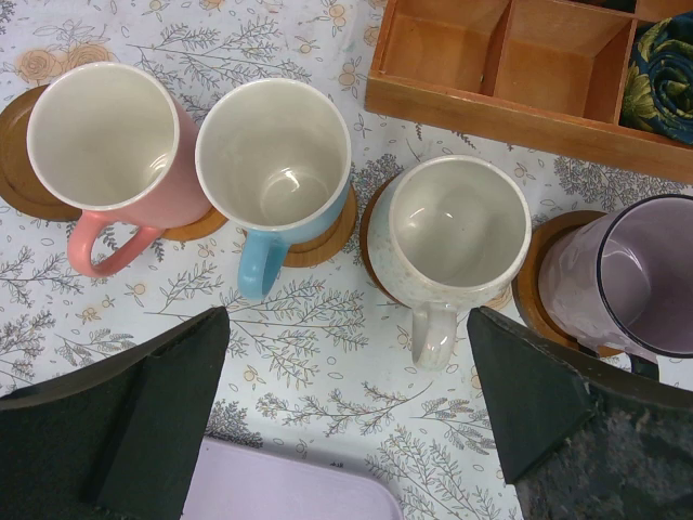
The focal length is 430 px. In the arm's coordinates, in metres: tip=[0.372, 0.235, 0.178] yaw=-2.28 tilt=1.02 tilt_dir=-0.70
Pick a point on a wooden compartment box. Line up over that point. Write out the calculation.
Wooden compartment box: at (527, 73)
Spot straight below the gripper: (354, 322)
Offset right in the image ~ 0.140 m
Offset up in the image ~ 0.196 m
Image right, in the arm's axes = (cos(yaw), sin(yaw)) = (cos(-2.28), sin(-2.28)) = (-0.651, -0.759)
Image up, in the arm's axes = (-sin(yaw), cos(yaw)) = (0.759, -0.651)
Move = offset right * image right + offset up * image up = 0.140 * (-0.651, -0.759) + 0.196 * (0.759, -0.651) = (0.058, -0.234) m
New position = tip + move = (0.372, 0.235) + (0.058, -0.234) = (0.430, 0.001) m
Length of the move = sqrt(0.058**2 + (-0.234)**2) = 0.241 m
Lined up before the move (within 0.02 m)? 0.241 >= 0.02, so no
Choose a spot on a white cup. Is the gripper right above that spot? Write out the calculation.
White cup: at (450, 222)
Spot straight below the gripper: (354, 322)
Offset right in the image ~ 0.073 m
Offset up in the image ~ 0.073 m
Image right, in the arm's axes = (cos(yaw), sin(yaw)) = (cos(-2.28), sin(-2.28)) = (-0.651, -0.759)
Image up, in the arm's axes = (-sin(yaw), cos(yaw)) = (0.759, -0.651)
Move = offset right * image right + offset up * image up = 0.073 * (-0.651, -0.759) + 0.073 * (0.759, -0.651) = (0.008, -0.103) m
New position = tip + move = (0.372, 0.235) + (0.008, -0.103) = (0.380, 0.132) m
Length of the move = sqrt(0.008**2 + (-0.103)**2) = 0.103 m
Lined up (within 0.02 m)? 0.103 >= 0.02, so no
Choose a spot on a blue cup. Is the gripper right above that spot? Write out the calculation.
Blue cup: at (273, 152)
Spot straight below the gripper: (354, 322)
Offset right in the image ~ -0.054 m
Offset up in the image ~ 0.115 m
Image right, in the arm's axes = (cos(yaw), sin(yaw)) = (cos(-2.28), sin(-2.28)) = (-0.651, -0.759)
Image up, in the arm's axes = (-sin(yaw), cos(yaw)) = (0.759, -0.651)
Move = offset right * image right + offset up * image up = -0.054 * (-0.651, -0.759) + 0.115 * (0.759, -0.651) = (0.122, -0.034) m
New position = tip + move = (0.372, 0.235) + (0.122, -0.034) = (0.494, 0.201) m
Length of the move = sqrt(0.122**2 + (-0.034)**2) = 0.127 m
Lined up (within 0.02 m)? 0.127 >= 0.02, so no
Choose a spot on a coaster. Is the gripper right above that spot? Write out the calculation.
Coaster: at (23, 190)
Spot straight below the gripper: (354, 322)
Offset right in the image ~ -0.253 m
Offset up in the image ~ 0.101 m
Image right, in the arm's axes = (cos(yaw), sin(yaw)) = (cos(-2.28), sin(-2.28)) = (-0.651, -0.759)
Image up, in the arm's axes = (-sin(yaw), cos(yaw)) = (0.759, -0.651)
Move = offset right * image right + offset up * image up = -0.253 * (-0.651, -0.759) + 0.101 * (0.759, -0.651) = (0.241, 0.126) m
New position = tip + move = (0.372, 0.235) + (0.241, 0.126) = (0.613, 0.361) m
Length of the move = sqrt(0.241**2 + 0.126**2) = 0.272 m
Lined up (within 0.02 m)? 0.272 >= 0.02, so no
